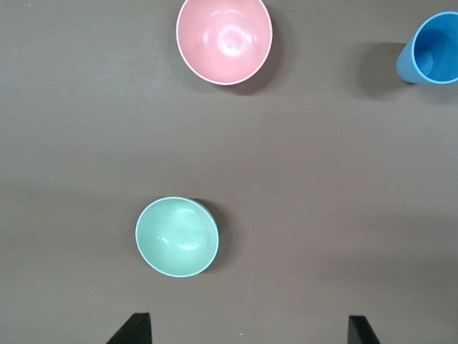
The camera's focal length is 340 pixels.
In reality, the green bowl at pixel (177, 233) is 0.13 meters wide.
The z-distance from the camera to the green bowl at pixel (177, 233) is 0.58 meters.
